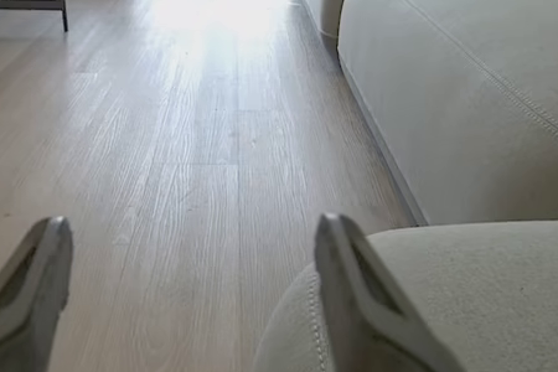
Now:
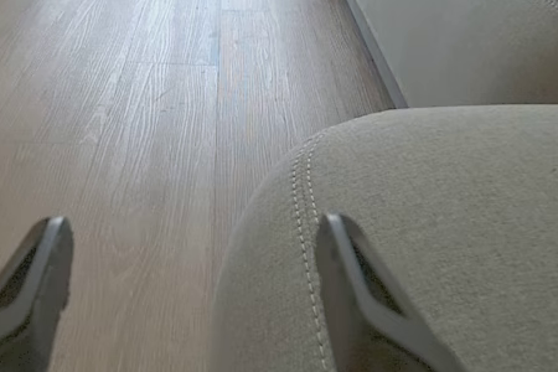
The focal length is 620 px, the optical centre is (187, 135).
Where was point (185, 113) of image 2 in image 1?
[209, 211]
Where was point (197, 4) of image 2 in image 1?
[216, 106]
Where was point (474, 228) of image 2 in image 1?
[453, 331]
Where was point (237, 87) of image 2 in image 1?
[257, 186]
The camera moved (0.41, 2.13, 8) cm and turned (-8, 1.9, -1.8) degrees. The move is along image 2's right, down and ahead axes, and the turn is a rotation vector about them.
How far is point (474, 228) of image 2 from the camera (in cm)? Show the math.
Same point in image 1: (453, 331)
Lens distortion: small
Corrected for the turn = (453, 331) rotated by (8, -1.9, 1.8) degrees = (416, 245)
Shift in x = 416 − 474 = -58 px
Pixels from centre = 416 − 187 = 229 px
Depth = (focal length × move right − pixels from centre × move ahead) ÷ shift = (620 × 0.41 − 229 × 8) ÷ (-58) = (254.2 − 1832) ÷ (-58) = -1577.8 ÷ (-58) = 27.2 cm
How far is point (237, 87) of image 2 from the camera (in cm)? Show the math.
Same point in image 1: (257, 186)
Lens distortion: small
Corrected for the turn = (257, 186) rotated by (8, -1.9, 1.8) degrees = (236, 101)
Shift in y = 101 − 87 = 14 px
Pixels from centre = 101 − 135 = -34 px
Depth = (focal length × move down − pixels from centre × move ahead) ÷ shift = (620 × 2.13 − (-34) × 8) ÷ 14 = (1320.6 − (-272)) ÷ 14 = 1592.6 ÷ 14 = 113.8 cm
